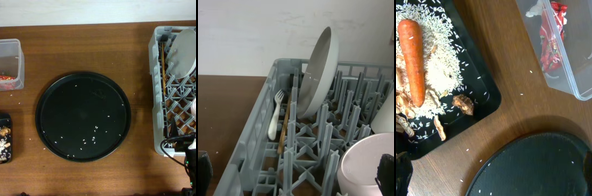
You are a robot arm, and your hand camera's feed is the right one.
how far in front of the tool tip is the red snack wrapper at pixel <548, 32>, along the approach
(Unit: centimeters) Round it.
21
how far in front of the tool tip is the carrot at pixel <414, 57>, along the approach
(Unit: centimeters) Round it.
19
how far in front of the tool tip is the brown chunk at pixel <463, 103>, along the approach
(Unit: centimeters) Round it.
20
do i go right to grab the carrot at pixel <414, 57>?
No.
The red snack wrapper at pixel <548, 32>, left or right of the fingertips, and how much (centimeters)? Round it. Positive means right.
8
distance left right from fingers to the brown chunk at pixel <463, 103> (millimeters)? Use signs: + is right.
-60
